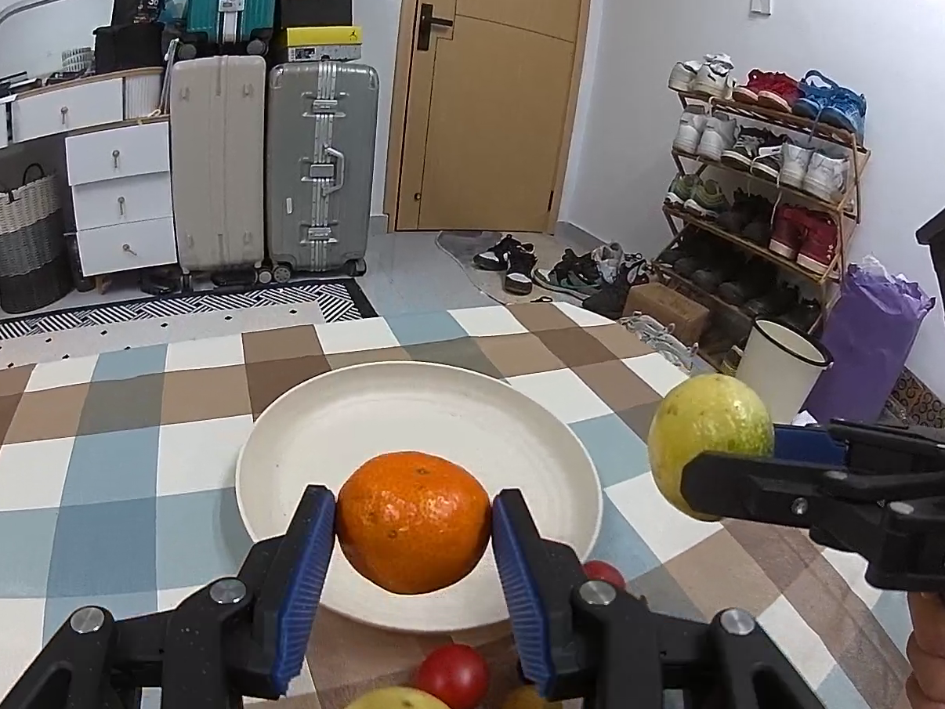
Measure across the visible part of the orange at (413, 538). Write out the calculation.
Real size ≈ 3.7 cm
Edges: (413, 450), (413, 595)
Size in pixels = 595 - 450 = 145 px
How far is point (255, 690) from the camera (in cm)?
6.0
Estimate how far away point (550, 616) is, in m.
0.070
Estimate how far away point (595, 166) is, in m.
2.491
